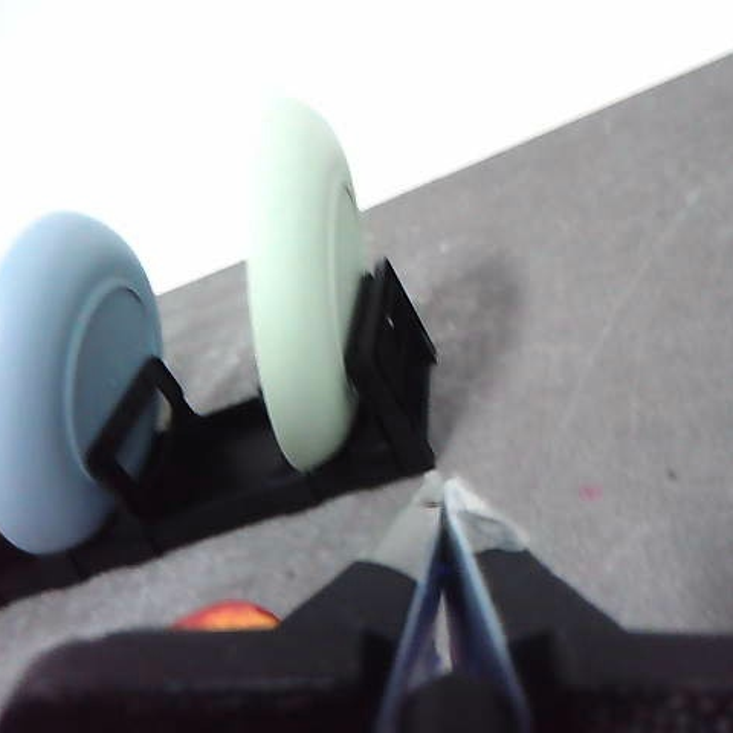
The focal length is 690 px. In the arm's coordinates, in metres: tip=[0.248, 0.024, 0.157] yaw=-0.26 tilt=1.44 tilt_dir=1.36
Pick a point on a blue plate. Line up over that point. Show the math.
Blue plate: pixel (67, 327)
Where the gripper would land: below the picture
Gap right in the picture: about -0.205 m
Gap up in the picture: about 0.215 m
Picture right, in the arm's axes = (cos(yaw), sin(yaw)) = (cos(-0.26), sin(-0.26)) = (0.966, -0.257)
Picture up, in the arm's axes = (-sin(yaw), cos(yaw)) = (0.257, 0.966)
Move = gap right * picture right + gap up * picture up = -0.205 * (0.966, -0.257) + 0.215 * (0.257, 0.966) = (-0.143, 0.260) m
Target = tip + move = (0.248, 0.024) + (-0.143, 0.260) = (0.105, 0.284) m
Length of the move = sqrt((-0.143)^2 + 0.260^2) = 0.297 m
Already lined up (within 0.02 m)? 0.297 >= 0.02, so no
